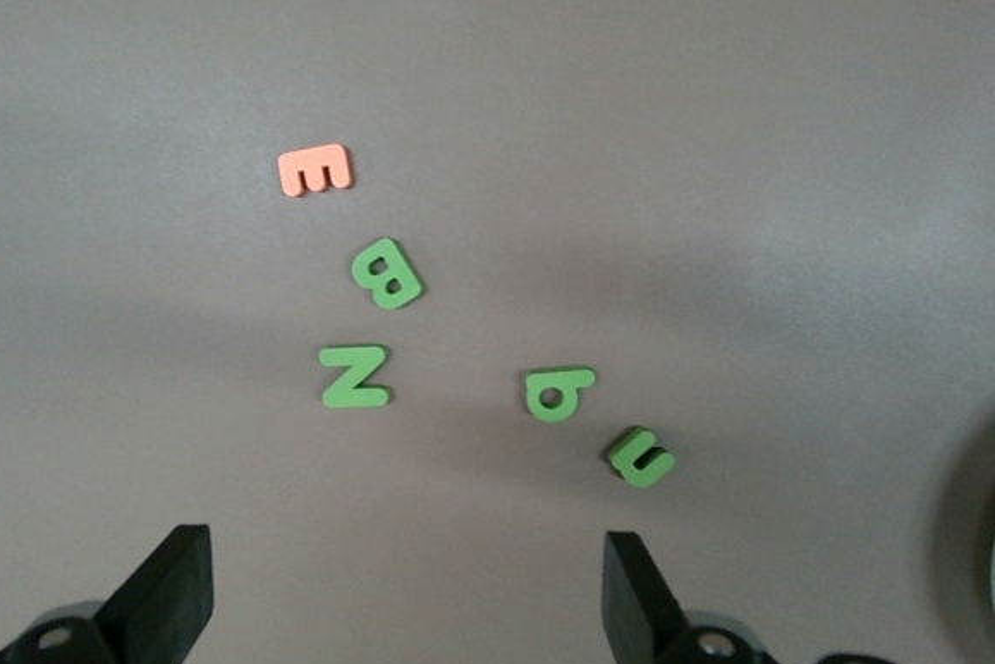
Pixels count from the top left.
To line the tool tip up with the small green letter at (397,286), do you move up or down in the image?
up
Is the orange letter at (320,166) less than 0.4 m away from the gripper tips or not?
yes
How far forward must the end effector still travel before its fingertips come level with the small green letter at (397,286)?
0.16 m
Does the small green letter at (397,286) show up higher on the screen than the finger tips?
yes
